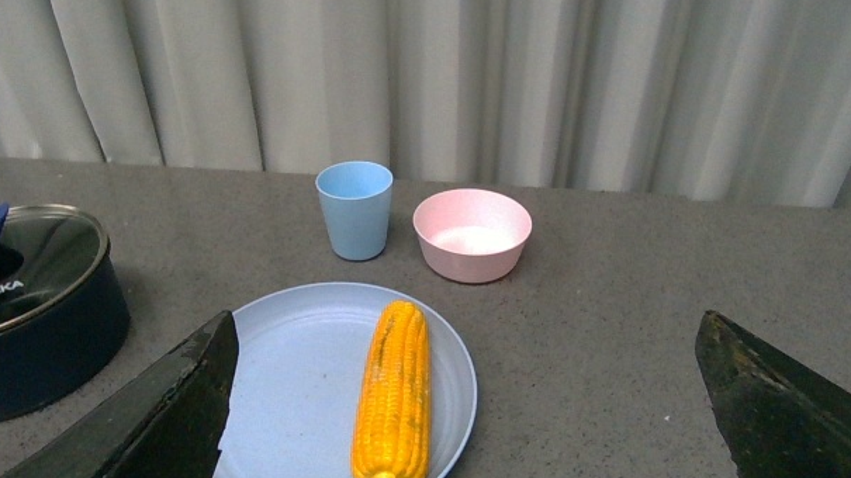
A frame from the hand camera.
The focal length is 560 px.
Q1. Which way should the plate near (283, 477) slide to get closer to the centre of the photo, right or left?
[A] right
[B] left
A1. [A] right

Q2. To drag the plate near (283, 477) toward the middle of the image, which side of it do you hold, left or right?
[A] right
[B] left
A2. [A] right

